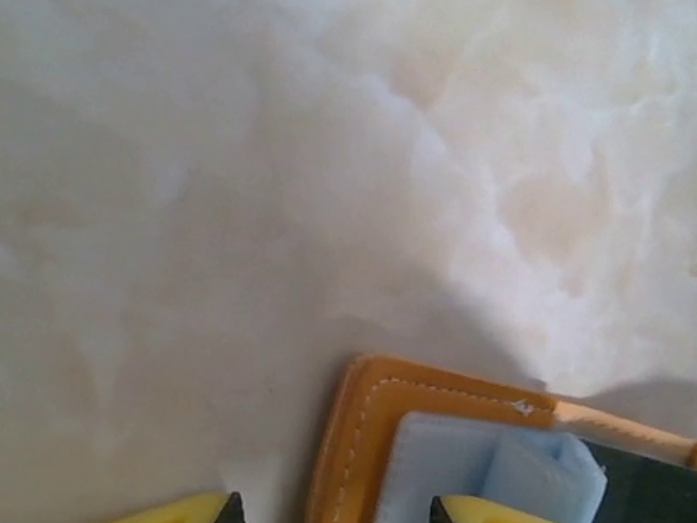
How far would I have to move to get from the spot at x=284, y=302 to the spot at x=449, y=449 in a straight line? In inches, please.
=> Estimated: 1.4 in.
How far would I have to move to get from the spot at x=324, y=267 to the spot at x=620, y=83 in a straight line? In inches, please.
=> Estimated: 3.2 in.
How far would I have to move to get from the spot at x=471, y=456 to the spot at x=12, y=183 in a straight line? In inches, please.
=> Estimated: 3.0 in.
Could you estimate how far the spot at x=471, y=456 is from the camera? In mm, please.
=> Roughly 106 mm from the viewpoint.
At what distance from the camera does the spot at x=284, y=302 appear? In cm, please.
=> Looks like 9.4 cm.
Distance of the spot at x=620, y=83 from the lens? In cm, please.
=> Roughly 13.8 cm from the viewpoint.
